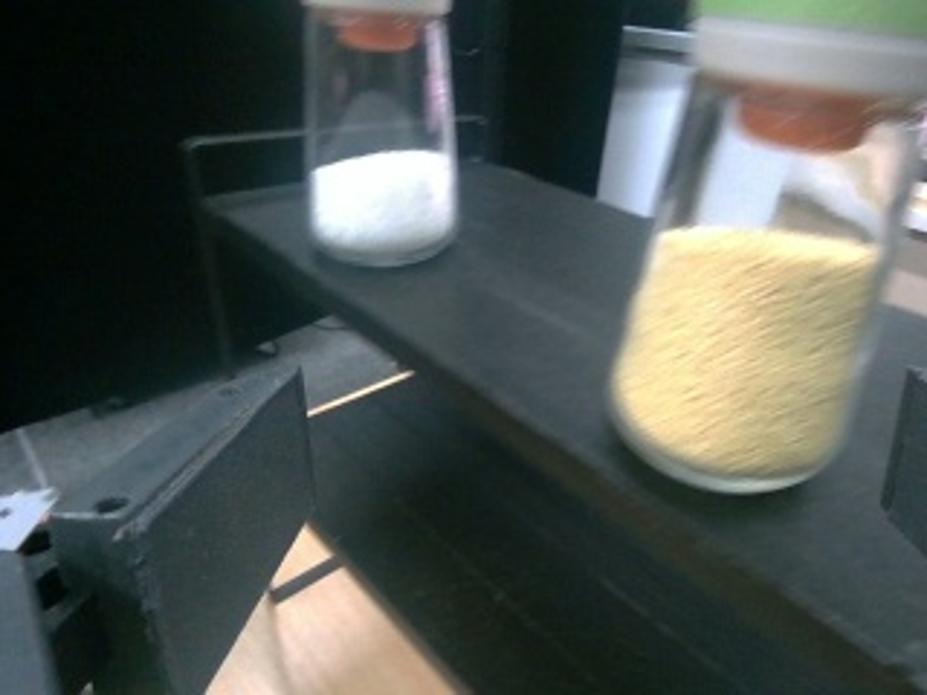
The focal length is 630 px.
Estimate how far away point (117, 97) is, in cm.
114.7
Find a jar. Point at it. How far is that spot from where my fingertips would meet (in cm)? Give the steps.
Where the fingertips would meet: at (590, 384), depth ≈ 11.2 cm
Jar: at (378, 108), depth ≈ 26.0 cm
Forward = object depth - fingertip depth = 26.0 - 11.2 = 14.8 cm
Right of the fingertips ≈ -7.6 cm
Down from the fingertips ≈ -10.5 cm
Distance = sqrt(forward^2 + right^2 + down^2) = sqrt(14.8^2 + (-7.6)^2 + (-10.5)^2) = 19.7 cm
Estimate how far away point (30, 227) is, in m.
1.157
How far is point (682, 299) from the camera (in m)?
0.172
